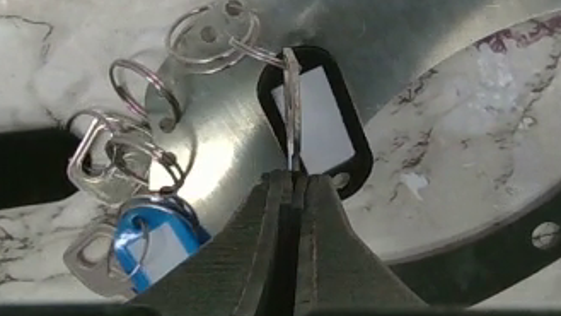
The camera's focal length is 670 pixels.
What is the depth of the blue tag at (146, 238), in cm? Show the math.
Real size ≈ 2.5 cm
Opposite edges: (117, 259), (190, 208)
Apparent size = √((190 − 117)² + (259 − 208)²) = 89 px
Depth = focal length × real size / apparent size = 670 × 2.5 / 89 = 18.8 cm
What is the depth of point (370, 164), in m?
0.177
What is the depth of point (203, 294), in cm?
8.0
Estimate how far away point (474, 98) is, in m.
0.184
